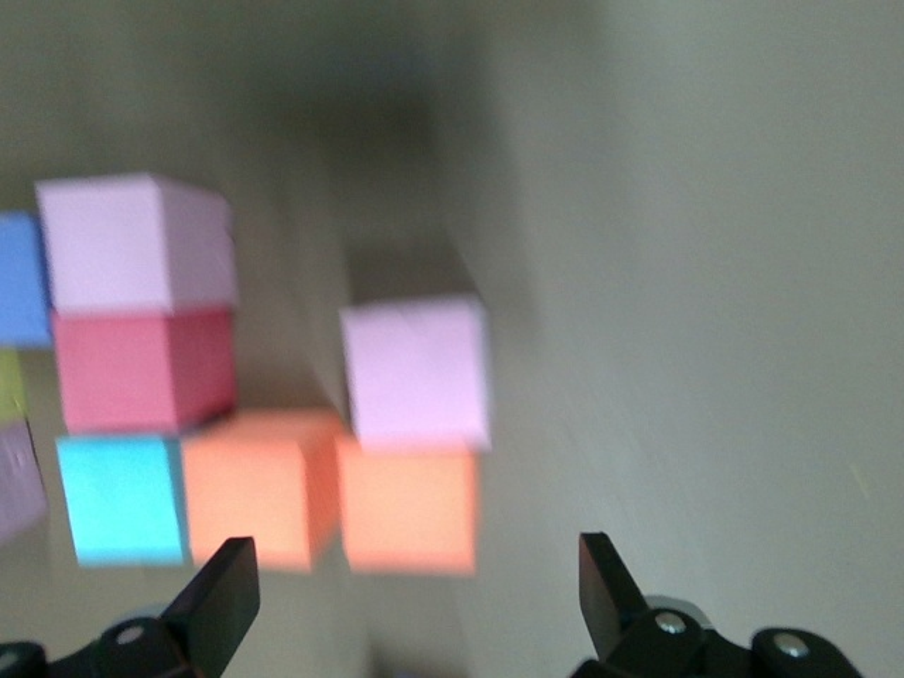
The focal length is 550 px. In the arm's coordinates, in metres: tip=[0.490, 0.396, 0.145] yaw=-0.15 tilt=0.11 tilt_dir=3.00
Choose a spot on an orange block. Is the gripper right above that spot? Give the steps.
Orange block: at (410, 500)
Where the gripper would land: (450, 452)
Gap right in the image ≈ -0.019 m
Gap up in the image ≈ -0.023 m
Image right, in the arm's axes = (cos(yaw), sin(yaw)) = (cos(-0.15), sin(-0.15)) = (0.989, -0.149)
Image up, in the arm's axes = (-sin(yaw), cos(yaw)) = (0.149, 0.989)
Move = gap right · image right + gap up · image up = -0.019 · (0.989, -0.149) + (-0.023) · (0.149, 0.989) = (-0.022, -0.020) m
Goal = tip + move = (0.490, 0.396) + (-0.022, -0.020) = (0.468, 0.376) m
Distance to move = √((-0.022)² + (-0.020)²) = 0.030 m
Lined up (within 0.02 m)? 0.030 ≥ 0.02, so no
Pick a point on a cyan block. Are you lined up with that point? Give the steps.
Cyan block: at (120, 479)
Where the gripper would land: (450, 452)
Gap right in the image ≈ -0.162 m
Gap up in the image ≈ -0.016 m
Image right, in the arm's axes = (cos(yaw), sin(yaw)) = (cos(-0.15), sin(-0.15)) = (0.989, -0.149)
Image up, in the arm's axes = (-sin(yaw), cos(yaw)) = (0.149, 0.989)
Move = gap right · image right + gap up · image up = -0.162 · (0.989, -0.149) + (-0.016) · (0.149, 0.989) = (-0.163, 0.008) m
Goal = tip + move = (0.490, 0.396) + (-0.163, 0.008) = (0.327, 0.404) m
Distance to move = √((-0.163)² + 0.008²) = 0.163 m
Lined up (within 0.02 m)? 0.163 ≥ 0.02, so no
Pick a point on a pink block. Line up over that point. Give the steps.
Pink block: at (136, 240)
Where the gripper would land: (450, 452)
Gap right in the image ≈ -0.145 m
Gap up in the image ≈ 0.098 m
Image right, in the arm's axes = (cos(yaw), sin(yaw)) = (cos(-0.15), sin(-0.15)) = (0.989, -0.149)
Image up, in the arm's axes = (-sin(yaw), cos(yaw)) = (0.149, 0.989)
Move = gap right · image right + gap up · image up = -0.145 · (0.989, -0.149) + 0.098 · (0.149, 0.989) = (-0.129, 0.119) m
Goal = tip + move = (0.490, 0.396) + (-0.129, 0.119) = (0.361, 0.515) m
Distance to move = √((-0.129)² + 0.119²) = 0.176 m
Lined up before moving (within 0.02 m)? 0.176 ≥ 0.02, so no
